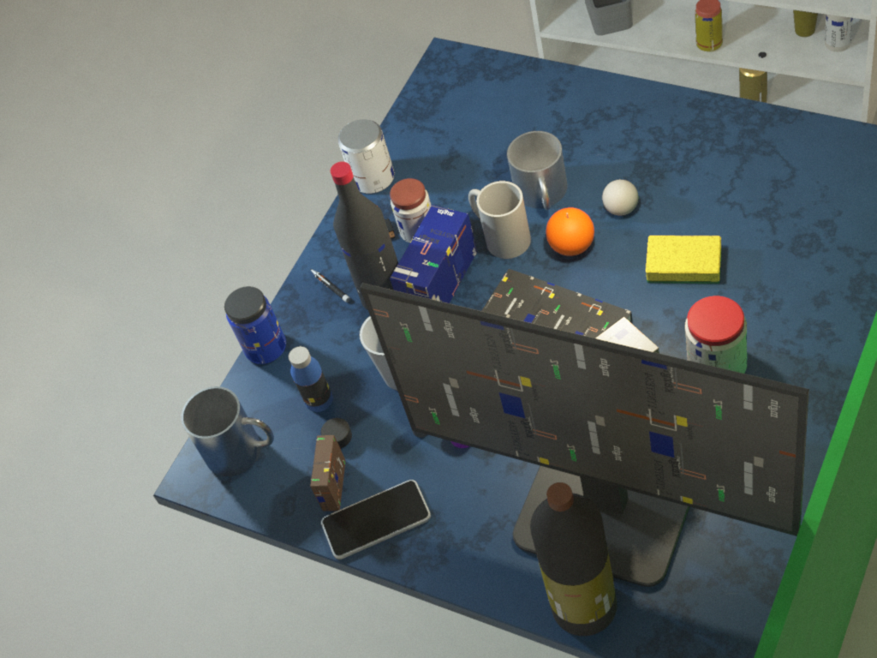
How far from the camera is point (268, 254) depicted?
3.499m

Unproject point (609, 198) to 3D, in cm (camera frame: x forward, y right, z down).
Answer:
(224.7, 26.9, -20.6)

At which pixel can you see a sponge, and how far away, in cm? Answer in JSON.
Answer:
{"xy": [683, 260], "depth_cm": 217.2}

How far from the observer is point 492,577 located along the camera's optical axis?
1956mm

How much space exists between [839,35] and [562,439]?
5.815 ft

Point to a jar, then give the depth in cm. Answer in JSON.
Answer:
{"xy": [409, 206], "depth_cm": 224.3}

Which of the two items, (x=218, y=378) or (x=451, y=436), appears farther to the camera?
(x=218, y=378)

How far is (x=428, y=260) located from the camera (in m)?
2.174

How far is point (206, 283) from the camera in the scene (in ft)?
11.422

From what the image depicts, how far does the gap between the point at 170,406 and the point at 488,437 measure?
1534 millimetres

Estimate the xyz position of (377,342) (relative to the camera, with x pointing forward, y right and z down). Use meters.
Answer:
(2.141, -0.092, 0.020)

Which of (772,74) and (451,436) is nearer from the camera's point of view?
(451,436)

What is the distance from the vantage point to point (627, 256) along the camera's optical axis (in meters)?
2.232

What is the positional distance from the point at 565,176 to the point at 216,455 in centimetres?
72.5

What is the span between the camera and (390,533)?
2014mm

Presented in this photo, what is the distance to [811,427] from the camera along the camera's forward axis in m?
2.003

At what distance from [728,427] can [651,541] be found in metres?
0.339

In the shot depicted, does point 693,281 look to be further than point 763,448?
Yes

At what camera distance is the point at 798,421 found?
1578 millimetres
